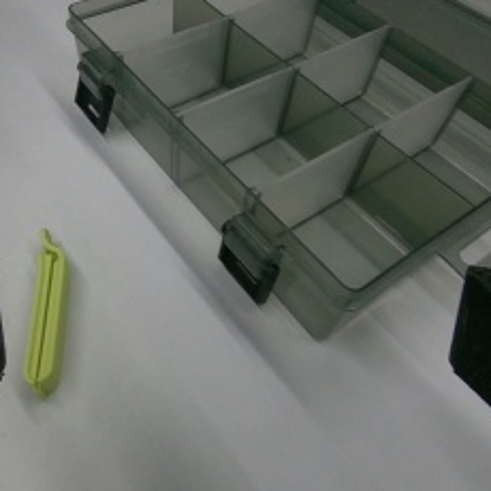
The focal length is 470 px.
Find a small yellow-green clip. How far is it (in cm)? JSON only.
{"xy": [48, 312], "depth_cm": 16.7}
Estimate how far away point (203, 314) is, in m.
0.182
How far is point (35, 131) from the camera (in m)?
0.238
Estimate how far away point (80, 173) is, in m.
0.222
